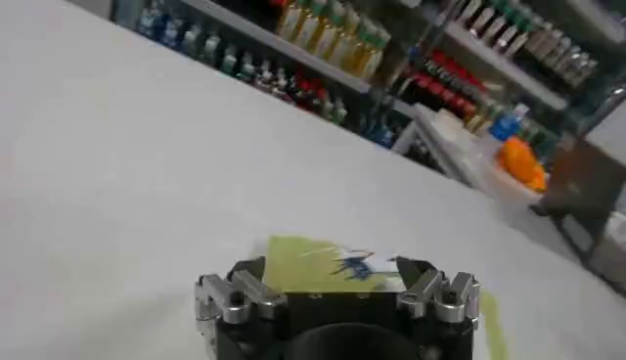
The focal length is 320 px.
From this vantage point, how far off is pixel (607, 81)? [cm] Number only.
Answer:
150.3
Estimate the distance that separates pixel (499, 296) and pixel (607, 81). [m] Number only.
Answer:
1.660
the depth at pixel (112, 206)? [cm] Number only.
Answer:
25.3
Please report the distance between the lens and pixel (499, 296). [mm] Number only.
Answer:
451
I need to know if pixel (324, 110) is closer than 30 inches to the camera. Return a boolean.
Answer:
False
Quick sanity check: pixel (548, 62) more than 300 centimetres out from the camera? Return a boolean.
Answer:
False
